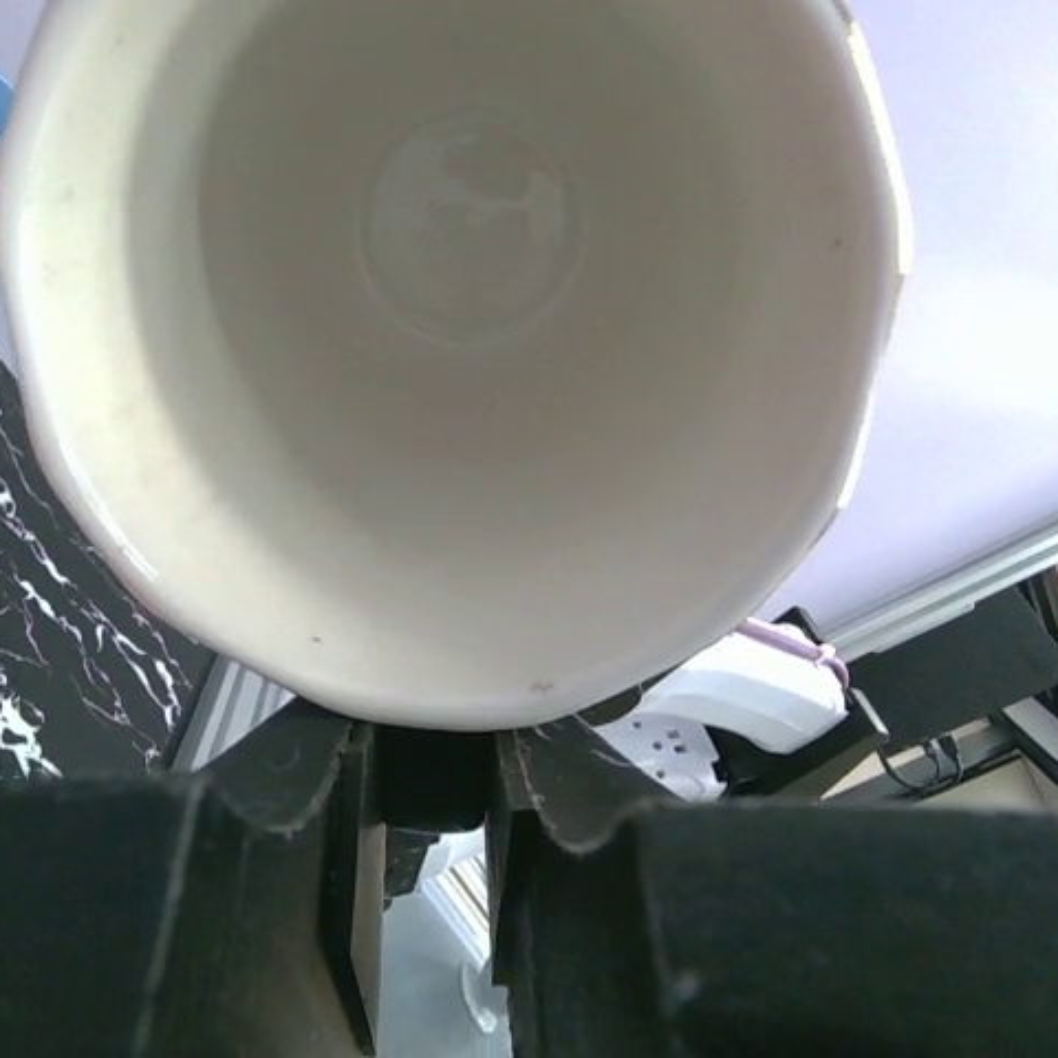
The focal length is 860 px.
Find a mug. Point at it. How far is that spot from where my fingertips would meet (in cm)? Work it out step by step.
Where the fingertips would meet: pixel (439, 648), depth ~ 14.9 cm
Mug: pixel (450, 329), depth ~ 9.7 cm
Ahead = object depth - fingertip depth = 9.7 - 14.9 = -5.2 cm
Right of the fingertips ~ 0.2 cm
Down from the fingertips ~ -4.3 cm
Distance = sqrt(ahead**2 + right**2 + down**2) = sqrt((-5.2)**2 + 0.2**2 + (-4.3)**2) = 6.8 cm
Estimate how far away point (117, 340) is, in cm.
8.3
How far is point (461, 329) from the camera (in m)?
0.097
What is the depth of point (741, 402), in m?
0.086
